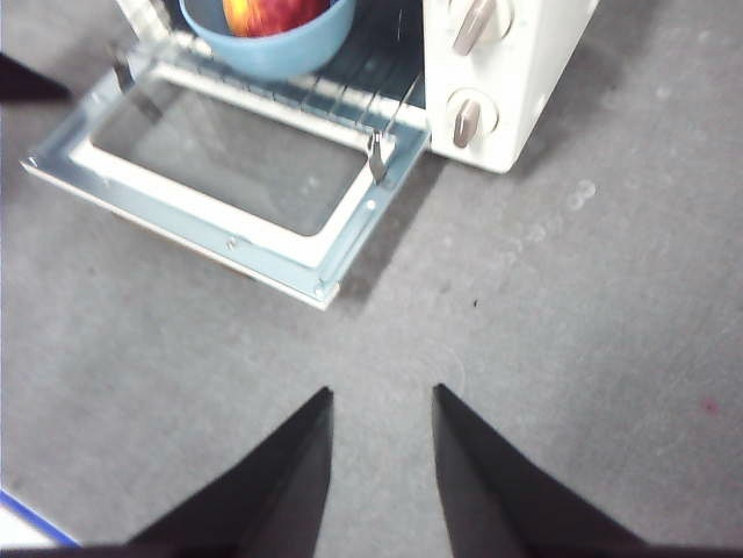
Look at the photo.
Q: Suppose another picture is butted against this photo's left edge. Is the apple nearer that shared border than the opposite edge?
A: yes
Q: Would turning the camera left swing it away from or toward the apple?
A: toward
